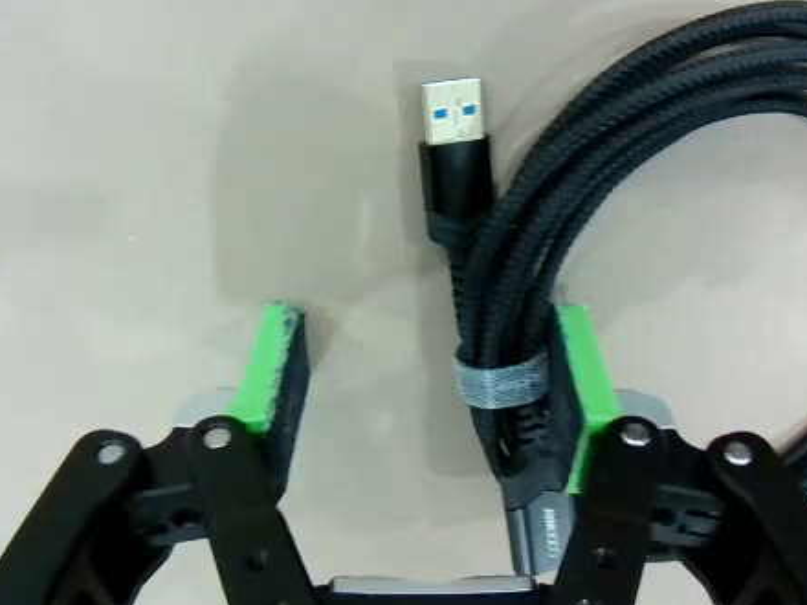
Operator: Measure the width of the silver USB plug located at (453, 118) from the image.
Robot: ~0.5 in
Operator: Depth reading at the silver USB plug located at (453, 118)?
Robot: ~5.1 in
